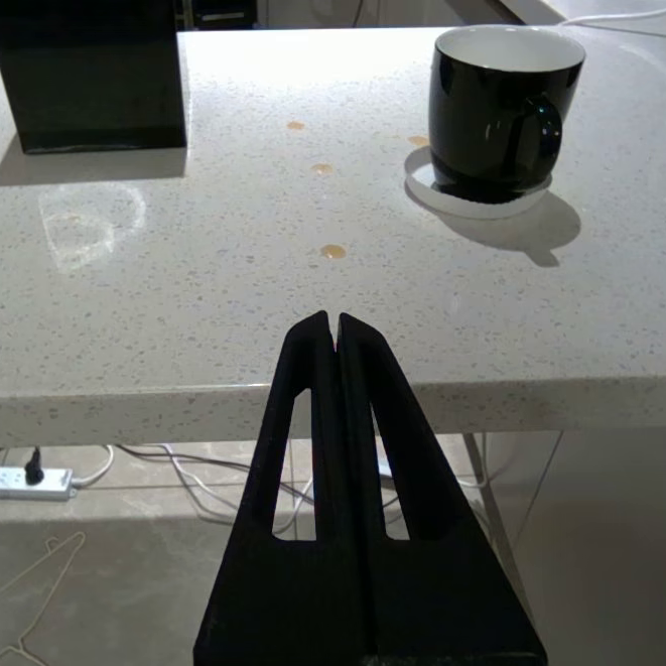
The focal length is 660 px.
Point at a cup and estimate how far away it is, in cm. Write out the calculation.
Pixel: (506, 67)
Edges: (429, 104), (563, 122)
Apparent span = sqrt((563 - 429)^2 + (122 - 104)^2) = 135 px
Physical span ≈ 8.5 cm
Distance = focal length * physical span / apparent span = 660 * 8.5 / 135 = 41.6 cm
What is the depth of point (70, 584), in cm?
118.6
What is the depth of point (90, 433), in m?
0.342
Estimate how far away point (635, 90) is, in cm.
61.1
